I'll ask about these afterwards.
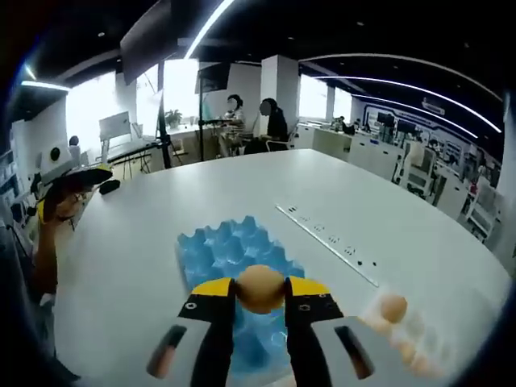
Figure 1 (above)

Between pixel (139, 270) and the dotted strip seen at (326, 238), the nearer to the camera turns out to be pixel (139, 270).
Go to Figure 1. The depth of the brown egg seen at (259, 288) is 10.1 cm.
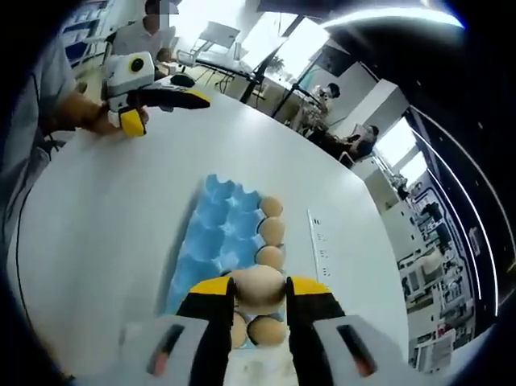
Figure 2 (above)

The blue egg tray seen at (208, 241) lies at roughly 20.4 cm from the camera.
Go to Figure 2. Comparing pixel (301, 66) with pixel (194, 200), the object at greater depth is pixel (301, 66).
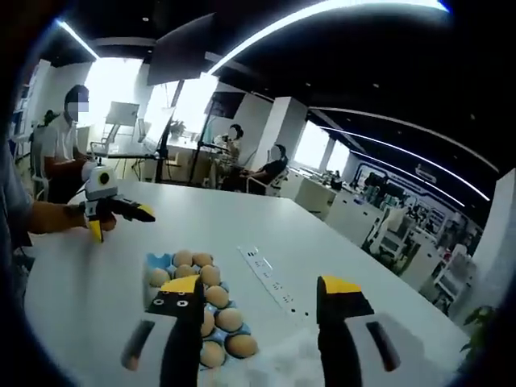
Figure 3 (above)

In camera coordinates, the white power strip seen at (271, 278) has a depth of 38.9 cm.
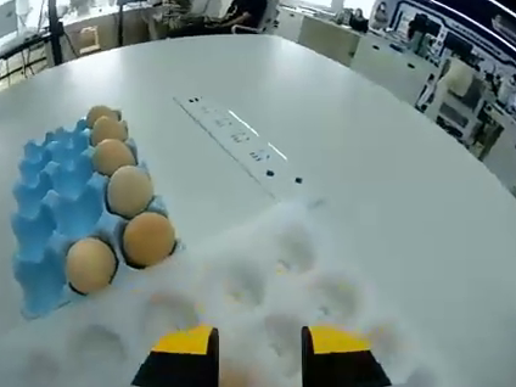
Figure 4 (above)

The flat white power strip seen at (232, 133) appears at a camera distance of 33.9 cm.
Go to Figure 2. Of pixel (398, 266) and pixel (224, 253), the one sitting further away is pixel (398, 266).
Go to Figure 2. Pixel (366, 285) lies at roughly 36.3 cm from the camera.
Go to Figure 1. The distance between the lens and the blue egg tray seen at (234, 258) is 22.6 cm.
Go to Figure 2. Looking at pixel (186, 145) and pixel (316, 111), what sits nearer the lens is pixel (186, 145).
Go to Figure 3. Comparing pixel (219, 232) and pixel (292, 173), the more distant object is pixel (292, 173).
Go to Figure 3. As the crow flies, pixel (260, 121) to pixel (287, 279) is 495.7 cm.
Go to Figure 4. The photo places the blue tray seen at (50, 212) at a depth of 16.6 cm.
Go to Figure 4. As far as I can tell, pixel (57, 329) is 11.1 cm from the camera.
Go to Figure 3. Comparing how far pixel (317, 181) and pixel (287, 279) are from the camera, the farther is pixel (317, 181).
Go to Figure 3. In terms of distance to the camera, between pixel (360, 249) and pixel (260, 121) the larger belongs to pixel (260, 121).
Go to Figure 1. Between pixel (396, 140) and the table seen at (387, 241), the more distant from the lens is pixel (396, 140).
